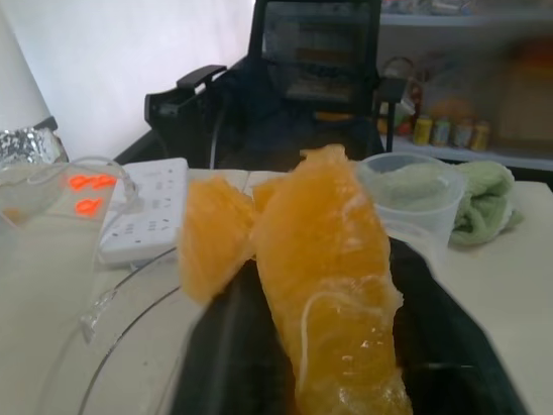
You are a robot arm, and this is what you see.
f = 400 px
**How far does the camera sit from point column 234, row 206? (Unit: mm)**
The camera is 88 millimeters from point column 234, row 206.

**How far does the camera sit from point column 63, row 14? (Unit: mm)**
The camera is 869 millimeters from point column 63, row 14.

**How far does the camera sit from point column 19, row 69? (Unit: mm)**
The camera is 795 millimeters from point column 19, row 69.

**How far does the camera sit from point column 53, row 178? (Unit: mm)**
The camera is 525 millimeters from point column 53, row 178.

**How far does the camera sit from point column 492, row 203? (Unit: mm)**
The camera is 427 millimeters from point column 492, row 203.

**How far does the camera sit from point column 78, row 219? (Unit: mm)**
The camera is 475 millimeters from point column 78, row 219.

